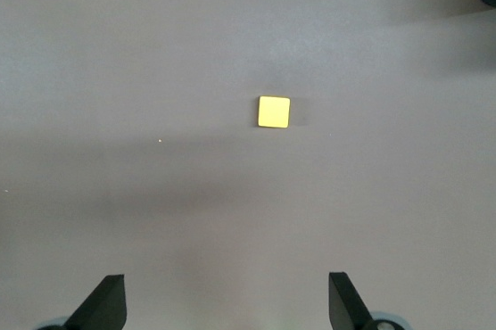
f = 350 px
Prompt: is the yellow block more right than the gripper fingers
(A) No (B) Yes
Response: B

Prompt: Approach-axis distance from fingertips to the yellow block, please.
(A) 0.422 meters (B) 0.091 meters (C) 0.196 meters (D) 0.042 meters
Response: A

Prompt: In the end effector frame, what up/down move lines me up with the yellow block?
(A) down by 0.087 meters (B) up by 0.087 meters
Response: B

